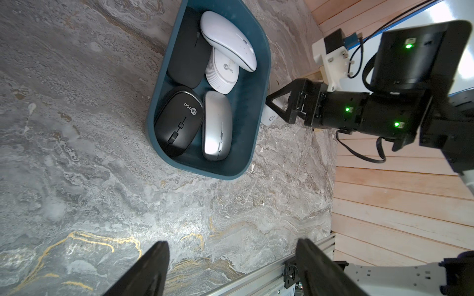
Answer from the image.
Input: Is the logo @ (193, 109) less than 300 millimeters away from the gripper tips or not? Yes or no?
Output: yes
Input: what move, relative to the hand itself, reaches the black mouse @ (178, 121)
Output: 73 millimeters left, 21 millimeters up, 153 millimeters forward
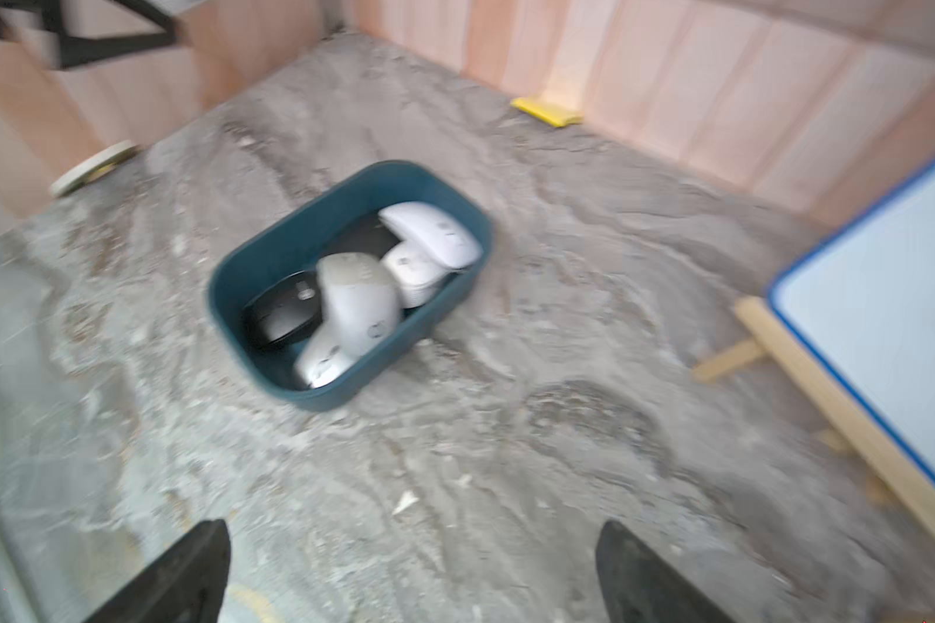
Input: Is the white mouse @ (417, 223) less than 220 millimeters away from the gripper tips or not? Yes or no?
Output: no
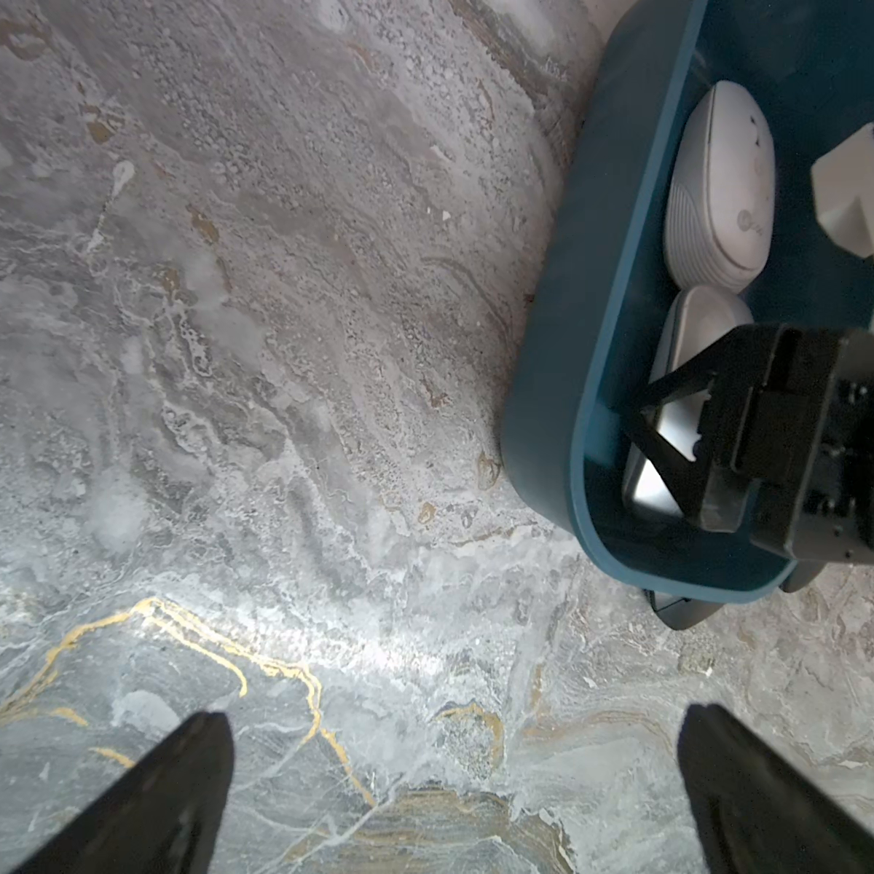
Input: Is the white mouse @ (718, 231) less than 110 millimeters away from the gripper tips or not? Yes or no?
Output: no
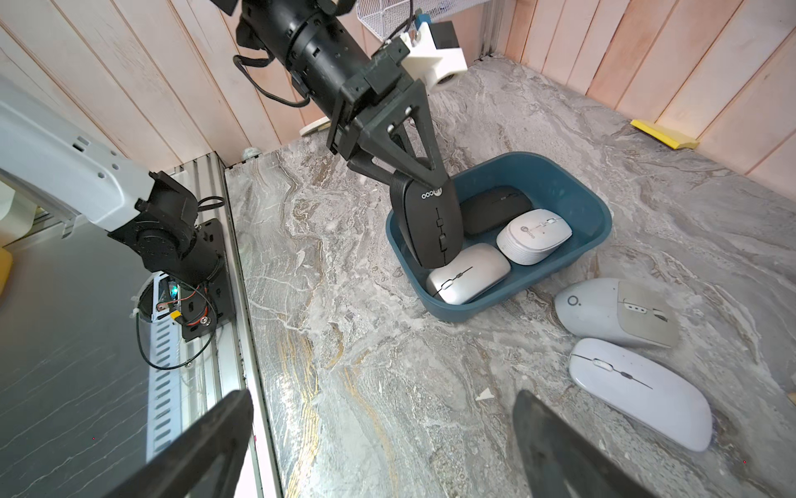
Input: Is the silver mouse @ (457, 282) less than 640 millimeters away from the gripper tips or not? Yes or no?
Output: yes
